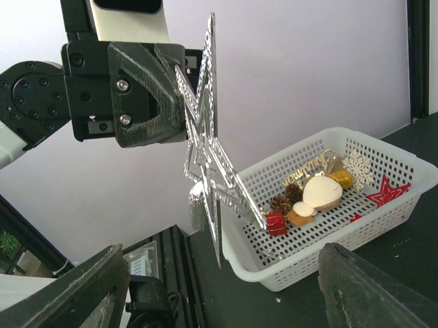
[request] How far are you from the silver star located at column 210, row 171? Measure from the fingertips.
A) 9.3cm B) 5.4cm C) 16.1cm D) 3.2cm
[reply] D
